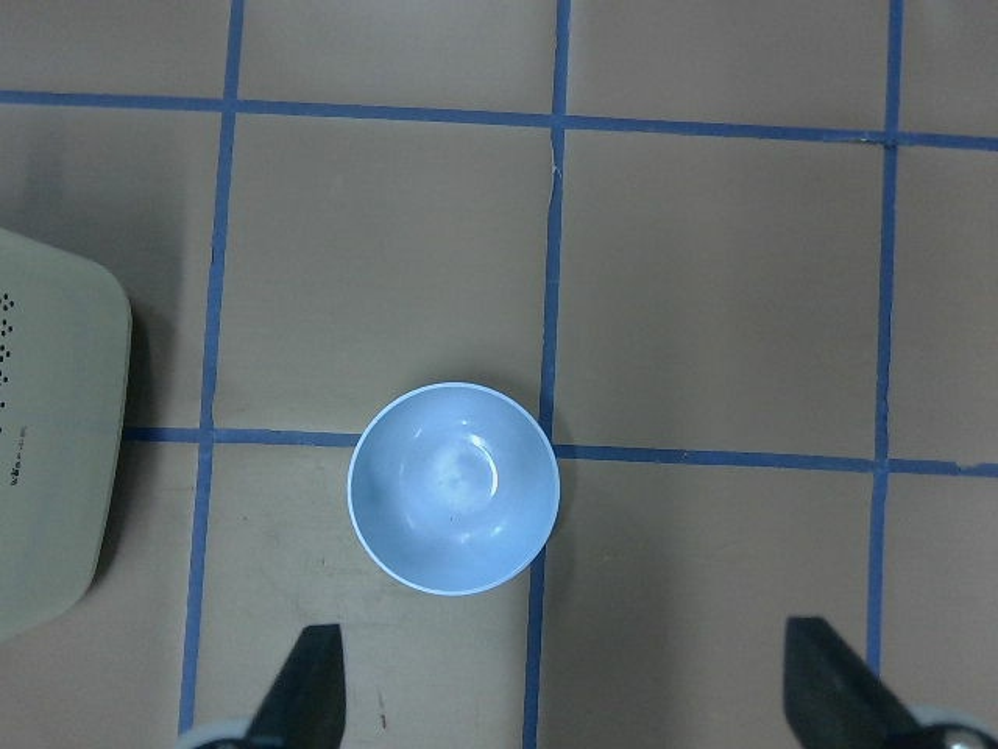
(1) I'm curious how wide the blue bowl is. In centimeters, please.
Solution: It's about 13.8 cm across.
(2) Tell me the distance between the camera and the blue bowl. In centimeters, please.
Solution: I'd estimate 50.5 cm.
